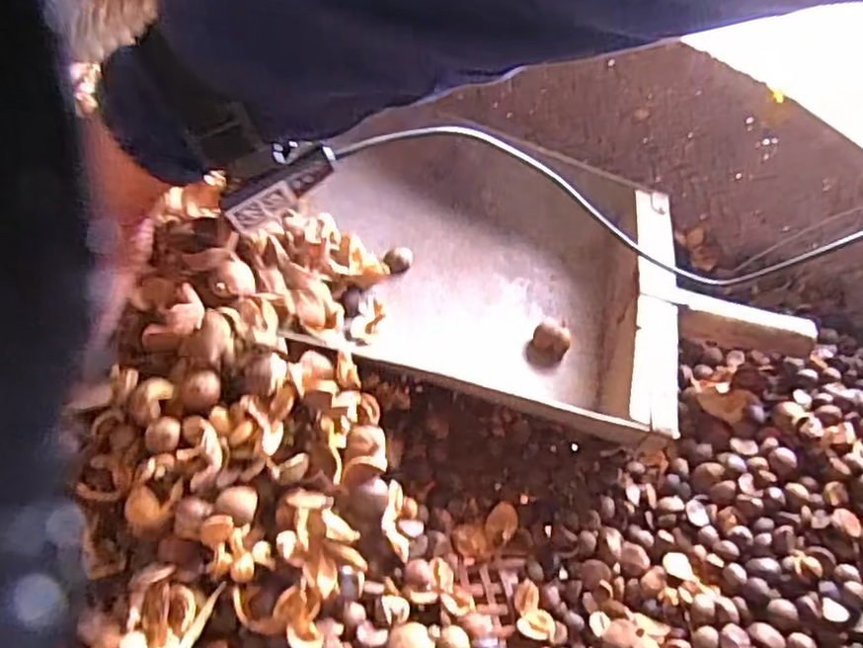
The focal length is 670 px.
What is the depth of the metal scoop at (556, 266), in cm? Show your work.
Edges: (308, 194), (804, 354)
Real size ≈ 41.4 cm
Size in the image = sqrt((804 - 308)^2 + (354 - 194)^2) = 521 px
Distance = focal length * real size / size in the image = 670 * 41.4 / 521 = 53.2 cm
